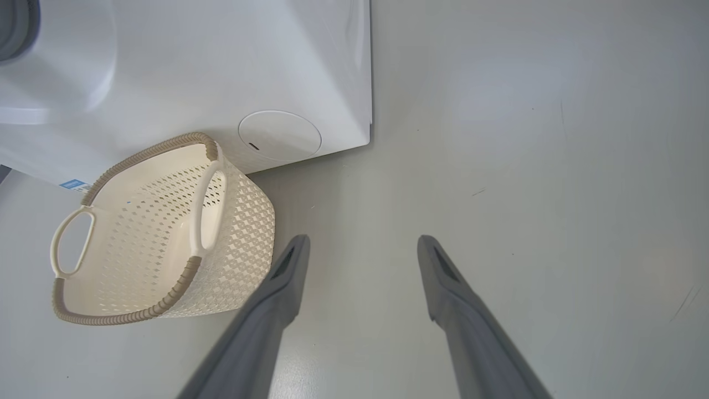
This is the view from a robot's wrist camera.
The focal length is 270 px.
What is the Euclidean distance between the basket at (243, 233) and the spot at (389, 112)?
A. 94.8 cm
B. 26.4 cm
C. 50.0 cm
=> B
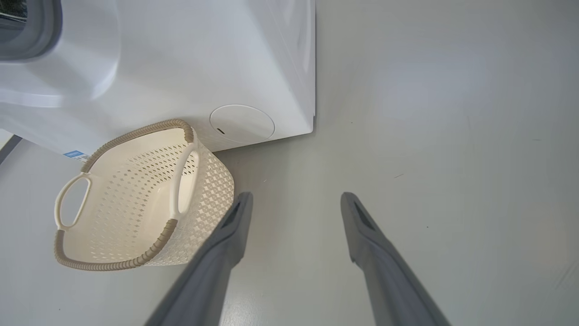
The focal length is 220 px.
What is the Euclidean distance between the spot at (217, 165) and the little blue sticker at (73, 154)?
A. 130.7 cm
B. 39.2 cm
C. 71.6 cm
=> B
